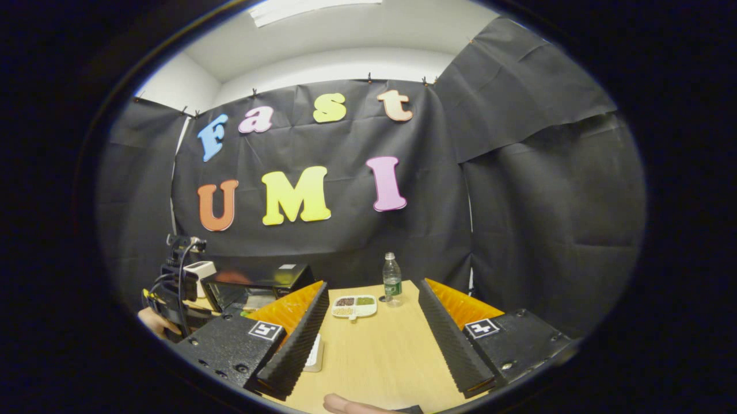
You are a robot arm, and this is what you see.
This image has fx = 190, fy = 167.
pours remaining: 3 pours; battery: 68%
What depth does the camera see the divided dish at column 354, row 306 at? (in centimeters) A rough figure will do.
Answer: 59 cm.
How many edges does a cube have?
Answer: A cube has 12 edges.
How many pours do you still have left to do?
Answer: There are 3 pours remaining.
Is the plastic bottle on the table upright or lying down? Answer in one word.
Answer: Upright
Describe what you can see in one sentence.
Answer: A wooden table with a bottle and a small white sectioned dish sits between two gripper jaws, in front of black cloth hung with large colourful letters.
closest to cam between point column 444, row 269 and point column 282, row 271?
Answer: Point column 282, row 271.
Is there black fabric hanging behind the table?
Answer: Yes, black fabric hangs behind the table.
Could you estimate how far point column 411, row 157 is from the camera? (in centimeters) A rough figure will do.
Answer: 91 cm.
